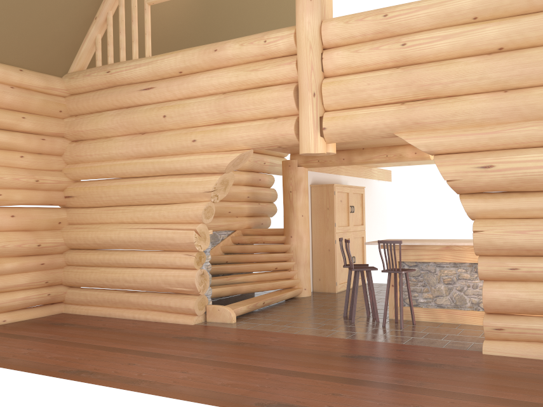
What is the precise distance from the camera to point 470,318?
332 inches

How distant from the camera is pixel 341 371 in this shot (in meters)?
6.09

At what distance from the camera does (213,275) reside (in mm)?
11641

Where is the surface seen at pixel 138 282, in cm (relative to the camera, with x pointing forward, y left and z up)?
(966, 226, -135)

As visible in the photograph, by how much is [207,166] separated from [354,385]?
4550 millimetres

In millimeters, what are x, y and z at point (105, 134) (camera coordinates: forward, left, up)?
(10254, 2980, 1238)

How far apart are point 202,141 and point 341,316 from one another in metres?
3.71

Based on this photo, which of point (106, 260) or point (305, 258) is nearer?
point (106, 260)

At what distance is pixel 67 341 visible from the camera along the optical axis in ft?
26.3

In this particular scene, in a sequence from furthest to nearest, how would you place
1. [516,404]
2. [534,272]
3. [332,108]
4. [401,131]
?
[332,108], [401,131], [534,272], [516,404]

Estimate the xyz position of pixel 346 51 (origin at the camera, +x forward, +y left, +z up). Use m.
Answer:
(7.81, -1.04, 2.10)

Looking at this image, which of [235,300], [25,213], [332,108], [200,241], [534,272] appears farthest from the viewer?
[235,300]

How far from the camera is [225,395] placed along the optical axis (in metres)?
5.40

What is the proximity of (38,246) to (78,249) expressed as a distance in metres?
0.78

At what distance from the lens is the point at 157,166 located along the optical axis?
9.53 metres

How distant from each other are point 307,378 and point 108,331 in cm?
407

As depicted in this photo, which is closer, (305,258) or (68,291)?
(68,291)

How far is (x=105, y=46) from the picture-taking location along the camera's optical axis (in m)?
11.0

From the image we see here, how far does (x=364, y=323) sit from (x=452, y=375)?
2.98 metres

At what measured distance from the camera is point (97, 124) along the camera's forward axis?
10.2 m

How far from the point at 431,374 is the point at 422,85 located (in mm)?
3601

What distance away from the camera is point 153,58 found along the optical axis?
9.63 metres

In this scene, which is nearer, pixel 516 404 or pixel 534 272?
pixel 516 404
